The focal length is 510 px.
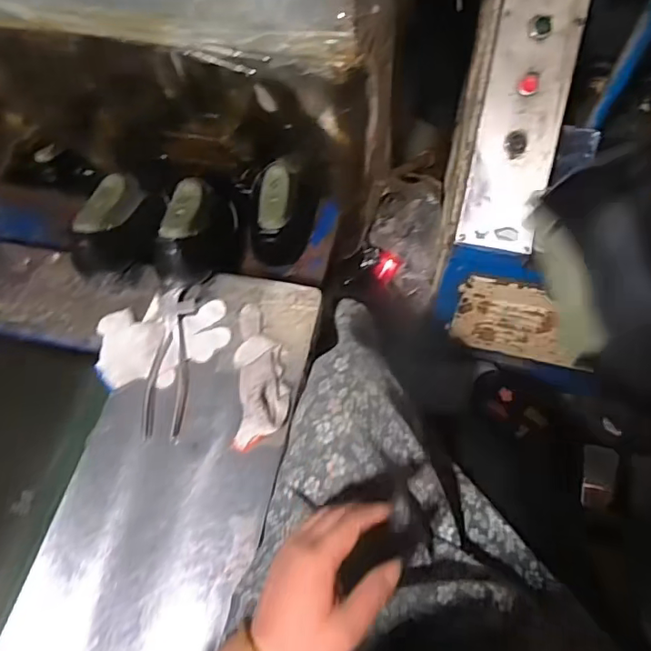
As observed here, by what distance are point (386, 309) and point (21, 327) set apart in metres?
0.66

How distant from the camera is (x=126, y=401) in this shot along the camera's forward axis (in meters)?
0.62

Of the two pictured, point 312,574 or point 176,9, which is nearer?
point 312,574

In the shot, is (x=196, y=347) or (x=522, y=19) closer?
(x=196, y=347)

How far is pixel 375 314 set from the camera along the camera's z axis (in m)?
1.09

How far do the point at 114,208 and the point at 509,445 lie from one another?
1051 millimetres

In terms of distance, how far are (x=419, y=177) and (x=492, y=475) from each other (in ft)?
2.44

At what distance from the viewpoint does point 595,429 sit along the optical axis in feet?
4.00

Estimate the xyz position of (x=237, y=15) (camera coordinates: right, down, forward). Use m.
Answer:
(-0.085, -0.302, 0.469)

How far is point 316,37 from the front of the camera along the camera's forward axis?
467 mm

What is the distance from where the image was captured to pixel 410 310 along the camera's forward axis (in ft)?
3.62

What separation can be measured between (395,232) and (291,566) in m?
0.79

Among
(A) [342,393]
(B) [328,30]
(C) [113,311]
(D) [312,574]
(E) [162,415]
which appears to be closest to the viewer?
(D) [312,574]

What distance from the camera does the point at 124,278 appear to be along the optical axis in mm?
728

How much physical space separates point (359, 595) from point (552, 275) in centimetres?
28.6

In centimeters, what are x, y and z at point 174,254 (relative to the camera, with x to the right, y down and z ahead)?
(-18.8, -9.3, 64.4)

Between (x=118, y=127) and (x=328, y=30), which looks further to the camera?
(x=118, y=127)

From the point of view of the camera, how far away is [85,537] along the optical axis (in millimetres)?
576

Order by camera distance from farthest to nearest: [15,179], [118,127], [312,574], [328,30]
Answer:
[15,179]
[118,127]
[328,30]
[312,574]

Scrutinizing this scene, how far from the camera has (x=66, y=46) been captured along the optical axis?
0.53m

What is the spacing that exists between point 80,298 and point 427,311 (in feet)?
2.23

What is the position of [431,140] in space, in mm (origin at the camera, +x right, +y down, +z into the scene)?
(307, -537, 1412)

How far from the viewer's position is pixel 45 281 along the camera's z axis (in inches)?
28.73
